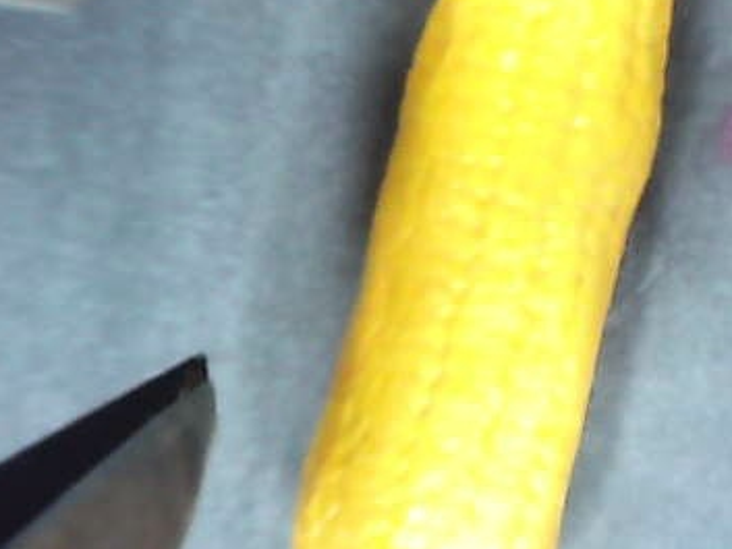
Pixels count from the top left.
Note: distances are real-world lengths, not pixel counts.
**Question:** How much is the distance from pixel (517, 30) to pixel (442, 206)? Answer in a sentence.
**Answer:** It's about 0.027m.

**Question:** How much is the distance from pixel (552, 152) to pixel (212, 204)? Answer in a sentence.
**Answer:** It's about 0.070m.

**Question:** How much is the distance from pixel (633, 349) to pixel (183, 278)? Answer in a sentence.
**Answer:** It's about 0.082m.

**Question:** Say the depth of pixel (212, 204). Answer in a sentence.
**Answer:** I'd estimate 0.172m.

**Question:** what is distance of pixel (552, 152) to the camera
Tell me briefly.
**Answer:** Depth: 0.126m.

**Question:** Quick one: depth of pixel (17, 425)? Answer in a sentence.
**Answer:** Its depth is about 0.188m.

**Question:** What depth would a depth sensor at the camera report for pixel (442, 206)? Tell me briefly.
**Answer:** 0.130m.

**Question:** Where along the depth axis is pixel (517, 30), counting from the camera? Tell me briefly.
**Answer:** Somewhere near 0.127m.

